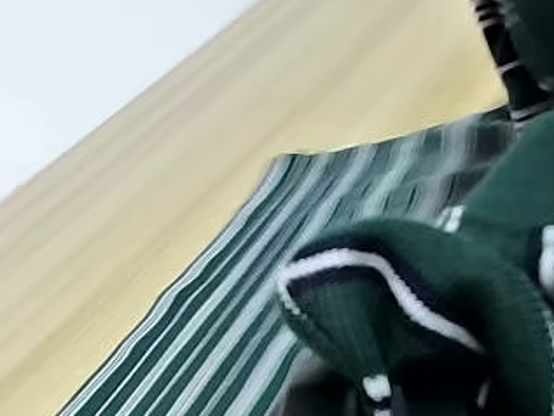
Report the depth difference of the spot at <9, 341> with respect to the spot at <166, 312>. [metres]
Answer: 0.08
Could you work out the distance between the spot at <264, 177> and the spot at <72, 217> in metres?
Answer: 0.24
Of the spot at <268, 123> and the spot at <264, 177>, is the latter farther from the camera? Write 1 for yes and 0 for no.
Answer: 0
Okay, the spot at <53, 280> versus the spot at <219, 387>: which one's closer to the camera?
Answer: spot at <219, 387>
Give the depth of the spot at <72, 217> relative to the camera. [metres]
Answer: 0.55
Q: distance between the spot at <268, 123> and the spot at <219, 387> in metres?
Answer: 0.30
